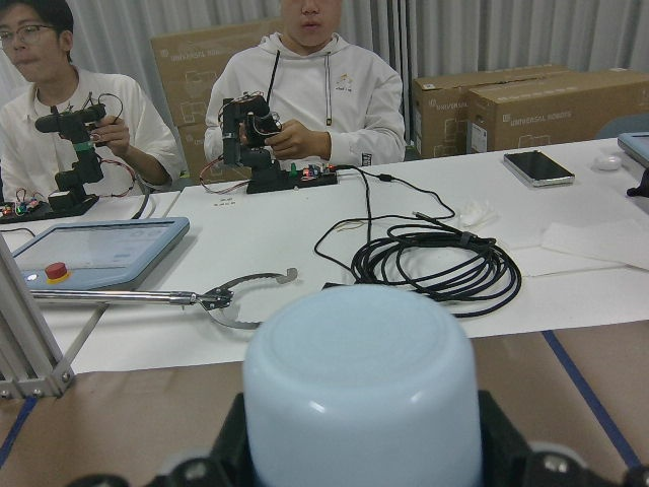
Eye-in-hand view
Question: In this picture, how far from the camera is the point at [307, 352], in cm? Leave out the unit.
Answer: 11.5

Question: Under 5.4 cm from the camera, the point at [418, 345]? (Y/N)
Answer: N

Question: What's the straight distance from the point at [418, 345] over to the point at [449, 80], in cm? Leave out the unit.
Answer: 303.8

